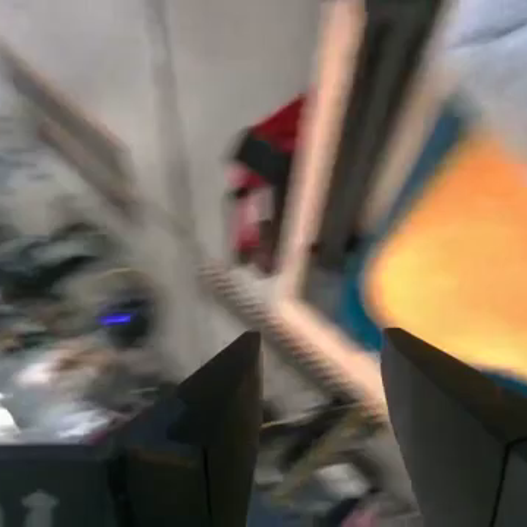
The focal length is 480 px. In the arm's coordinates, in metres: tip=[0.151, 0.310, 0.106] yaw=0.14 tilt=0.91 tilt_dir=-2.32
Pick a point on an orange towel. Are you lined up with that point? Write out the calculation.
Orange towel: pixel (491, 278)
Spot straight below the gripper: (452, 225)
Error right in the image ≈ 0.016 m
Error up in the image ≈ -0.009 m
Image right, in the arm's axes = (cos(yaw), sin(yaw)) = (cos(0.14), sin(0.14)) = (0.990, 0.140)
Image up, in the arm's axes = (-sin(yaw), cos(yaw)) = (-0.140, 0.990)
Move = error right × image right + error up × image up = 0.016 × (0.990, 0.140) + (-0.009) × (-0.140, 0.990) = (0.017, -0.007) m
Goal = tip + move = (0.151, 0.310) + (0.017, -0.007) = (0.168, 0.303) m
Distance to move = √(0.017² + (-0.007)²) = 0.018 m
Lined up (within 0.02 m)? 0.018 < 0.02, so yes
